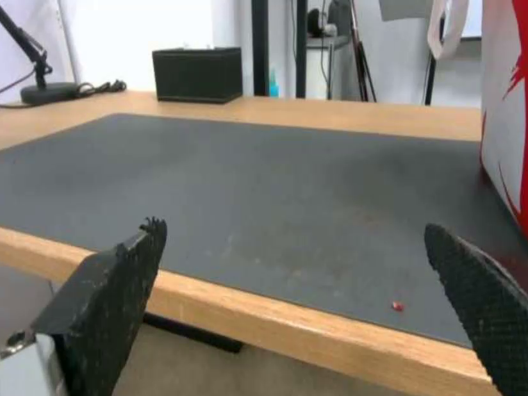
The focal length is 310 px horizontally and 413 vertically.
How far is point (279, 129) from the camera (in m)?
0.589
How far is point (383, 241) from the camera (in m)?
0.301
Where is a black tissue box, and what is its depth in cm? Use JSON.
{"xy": [191, 75], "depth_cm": 79.7}
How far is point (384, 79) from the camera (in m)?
2.878
